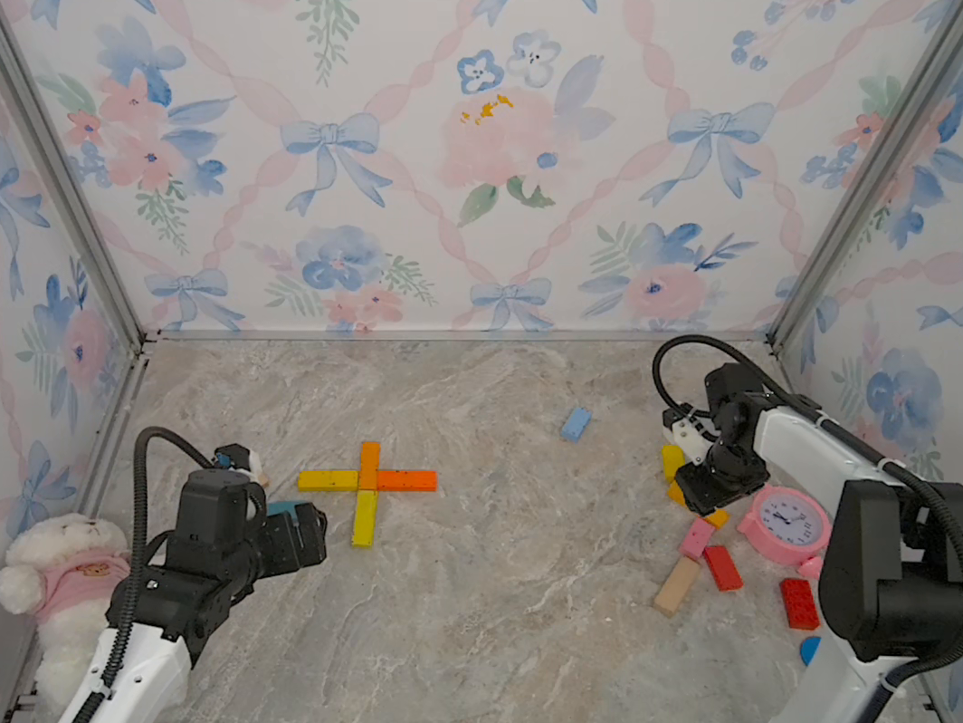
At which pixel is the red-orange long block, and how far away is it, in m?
(387, 479), 1.022 m
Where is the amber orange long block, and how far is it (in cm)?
(372, 463), 104.8 cm
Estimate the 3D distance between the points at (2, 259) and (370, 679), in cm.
72.3
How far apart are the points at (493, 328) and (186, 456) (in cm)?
70.9
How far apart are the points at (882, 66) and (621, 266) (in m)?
0.43
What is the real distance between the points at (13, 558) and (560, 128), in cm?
93.4
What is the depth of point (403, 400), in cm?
113.7
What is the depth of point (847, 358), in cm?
108.6
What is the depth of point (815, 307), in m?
1.17
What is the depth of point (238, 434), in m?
1.10
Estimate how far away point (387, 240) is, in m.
1.11
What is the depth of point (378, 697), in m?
0.84
